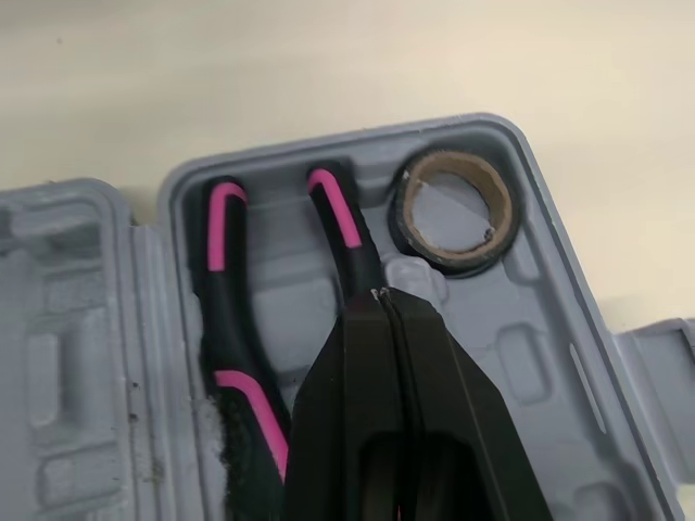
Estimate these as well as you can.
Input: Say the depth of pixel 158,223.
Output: 13.3 centimetres
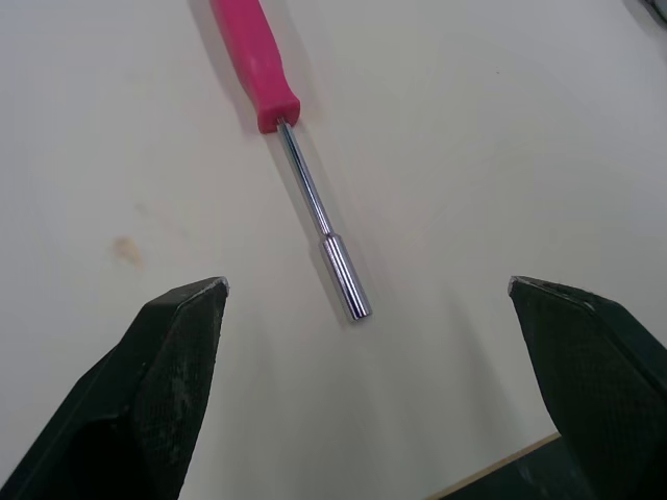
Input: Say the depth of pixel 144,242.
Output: 14.9 centimetres
